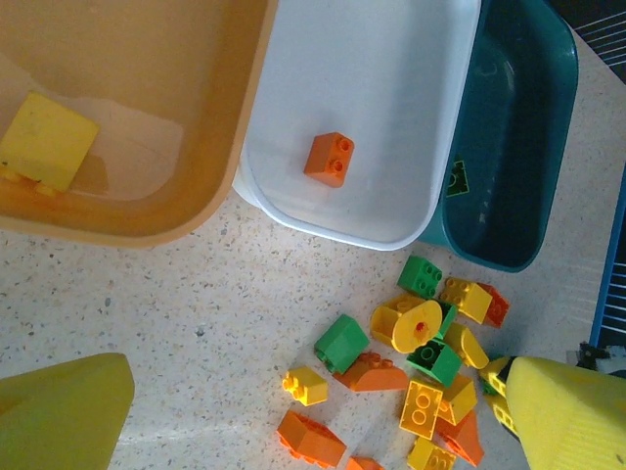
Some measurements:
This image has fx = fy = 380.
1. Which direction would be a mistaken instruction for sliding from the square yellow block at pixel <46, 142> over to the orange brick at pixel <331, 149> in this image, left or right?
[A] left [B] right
A
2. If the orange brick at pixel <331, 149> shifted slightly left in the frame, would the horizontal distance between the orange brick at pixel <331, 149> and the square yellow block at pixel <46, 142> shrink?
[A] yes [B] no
A
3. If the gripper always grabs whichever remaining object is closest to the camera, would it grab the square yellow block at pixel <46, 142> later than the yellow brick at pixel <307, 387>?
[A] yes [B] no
B
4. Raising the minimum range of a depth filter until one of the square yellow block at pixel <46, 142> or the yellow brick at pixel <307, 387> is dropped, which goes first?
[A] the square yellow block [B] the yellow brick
A
